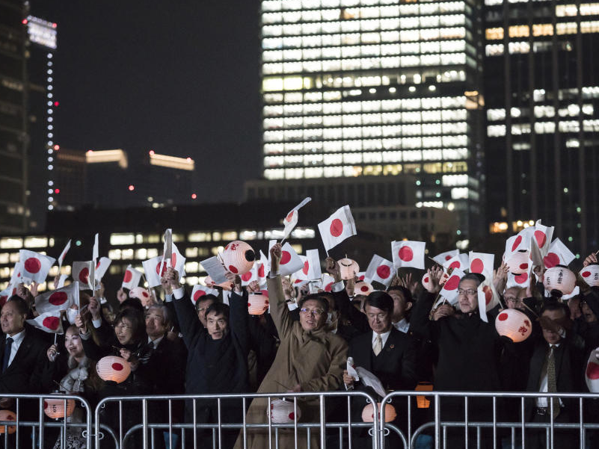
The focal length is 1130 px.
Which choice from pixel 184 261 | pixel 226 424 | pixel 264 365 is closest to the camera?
pixel 226 424

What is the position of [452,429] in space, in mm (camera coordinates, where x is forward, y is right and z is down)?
(8876, 1198, 1609)

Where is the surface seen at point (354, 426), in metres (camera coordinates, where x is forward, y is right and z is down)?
(8.62, 0.42, 1.54)

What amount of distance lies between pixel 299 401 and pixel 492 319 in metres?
2.53

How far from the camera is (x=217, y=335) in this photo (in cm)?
1010

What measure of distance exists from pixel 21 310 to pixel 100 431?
81.1 inches

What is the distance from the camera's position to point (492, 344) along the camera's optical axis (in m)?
9.71

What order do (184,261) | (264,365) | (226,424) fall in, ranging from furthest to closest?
(184,261) > (264,365) > (226,424)

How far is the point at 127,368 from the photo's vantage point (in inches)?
383

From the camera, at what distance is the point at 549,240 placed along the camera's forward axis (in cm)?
1290

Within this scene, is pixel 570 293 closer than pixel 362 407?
No

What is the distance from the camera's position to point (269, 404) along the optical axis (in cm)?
863

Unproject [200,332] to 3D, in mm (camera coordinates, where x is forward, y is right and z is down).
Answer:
(10331, -901, 990)

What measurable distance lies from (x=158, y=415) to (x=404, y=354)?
212 cm

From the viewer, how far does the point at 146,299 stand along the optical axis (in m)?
15.3

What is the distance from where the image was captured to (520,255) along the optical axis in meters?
12.0

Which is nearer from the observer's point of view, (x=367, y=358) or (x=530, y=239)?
(x=367, y=358)

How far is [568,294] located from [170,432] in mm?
5779

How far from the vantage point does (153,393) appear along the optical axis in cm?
1004

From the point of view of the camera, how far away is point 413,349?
376 inches

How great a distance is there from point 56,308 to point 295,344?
12.4 feet

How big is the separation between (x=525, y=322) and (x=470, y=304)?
0.57m
